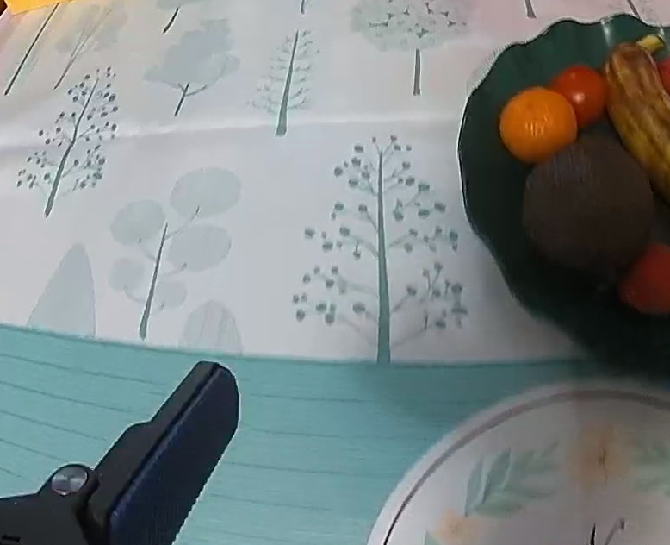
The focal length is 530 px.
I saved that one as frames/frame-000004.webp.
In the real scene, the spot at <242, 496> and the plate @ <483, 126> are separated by two hundred eighteen millimetres, point to point.
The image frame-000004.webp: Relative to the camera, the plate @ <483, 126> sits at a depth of two hundred sixty millimetres.
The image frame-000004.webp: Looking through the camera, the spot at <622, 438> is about two hundred six millimetres away.
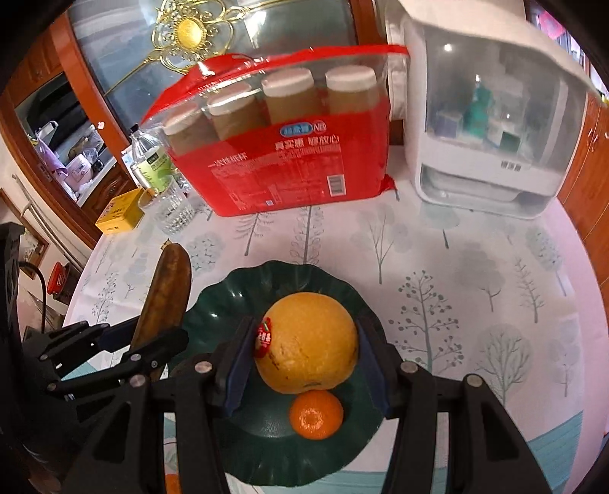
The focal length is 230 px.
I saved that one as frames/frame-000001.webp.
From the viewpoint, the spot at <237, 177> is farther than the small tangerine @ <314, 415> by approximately one hundred twenty-three millimetres.
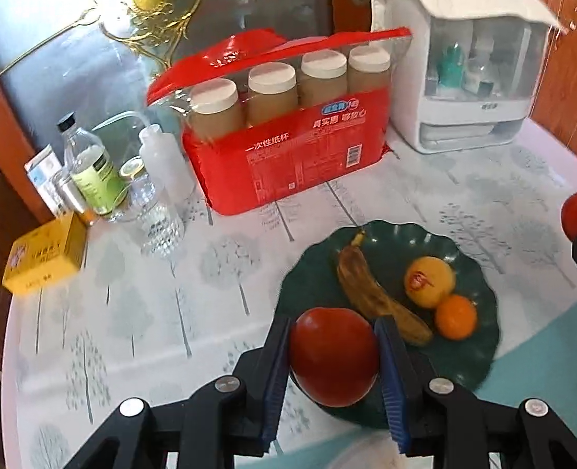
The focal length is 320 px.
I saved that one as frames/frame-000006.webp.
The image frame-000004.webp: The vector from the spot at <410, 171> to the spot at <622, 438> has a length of one hundred seventy-six millimetres.
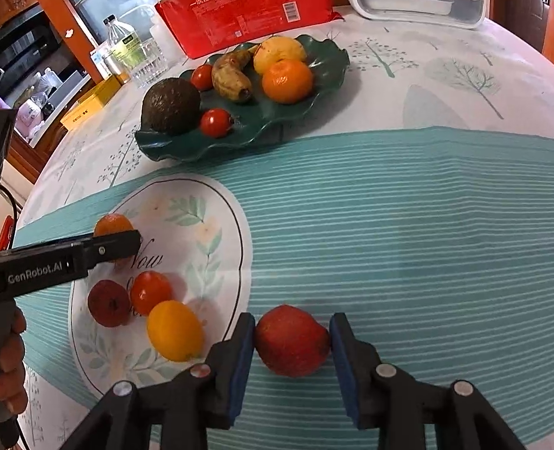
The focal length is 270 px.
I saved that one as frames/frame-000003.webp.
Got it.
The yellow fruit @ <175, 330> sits one hundred twenty-four millimetres from the camera.
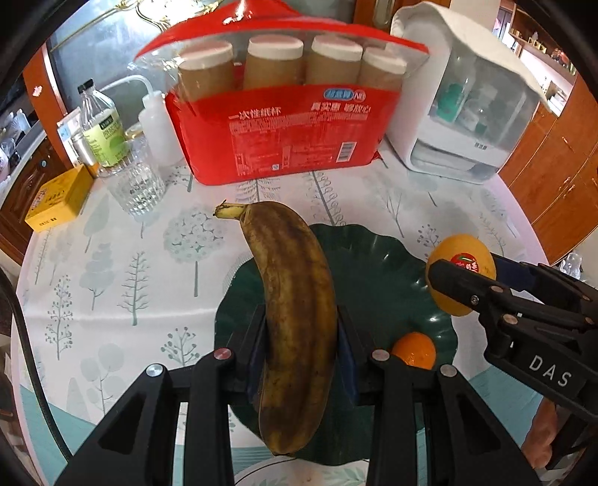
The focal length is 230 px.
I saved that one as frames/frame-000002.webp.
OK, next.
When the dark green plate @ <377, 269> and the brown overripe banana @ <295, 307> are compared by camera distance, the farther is the dark green plate.
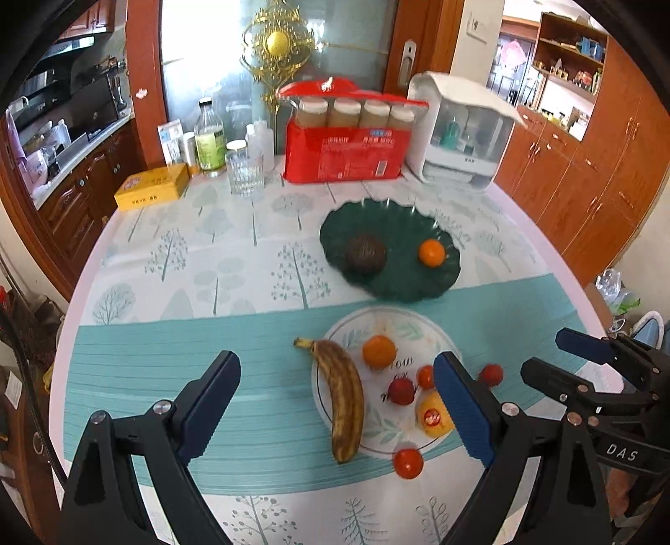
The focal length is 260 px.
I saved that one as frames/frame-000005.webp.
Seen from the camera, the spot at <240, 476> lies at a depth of two hundred five millimetres.
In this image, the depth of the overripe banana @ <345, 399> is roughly two hundred forty-six millimetres.
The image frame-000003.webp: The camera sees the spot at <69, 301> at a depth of one hundred ninety-eight millimetres.
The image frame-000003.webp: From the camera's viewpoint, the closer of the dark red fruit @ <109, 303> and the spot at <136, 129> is the dark red fruit @ <109, 303>.
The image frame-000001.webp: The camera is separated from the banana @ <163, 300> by one hundred thirty-nine millimetres.
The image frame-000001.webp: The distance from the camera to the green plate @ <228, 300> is two hundred sixty-one millimetres.
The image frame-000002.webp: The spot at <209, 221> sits two hundred seventy-three millimetres from the camera.
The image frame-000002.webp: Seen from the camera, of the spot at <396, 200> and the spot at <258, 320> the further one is the spot at <396, 200>.
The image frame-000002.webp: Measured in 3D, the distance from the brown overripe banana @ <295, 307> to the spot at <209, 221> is two hundred fourteen millimetres.
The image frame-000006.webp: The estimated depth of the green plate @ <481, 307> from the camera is two hundred ninety-seven millimetres.
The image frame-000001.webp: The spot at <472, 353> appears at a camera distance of one hundred eighty-two millimetres.
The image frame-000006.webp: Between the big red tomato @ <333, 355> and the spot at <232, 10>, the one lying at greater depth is the spot at <232, 10>.
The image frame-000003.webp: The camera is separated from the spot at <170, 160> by two hundred forty-nine millimetres.
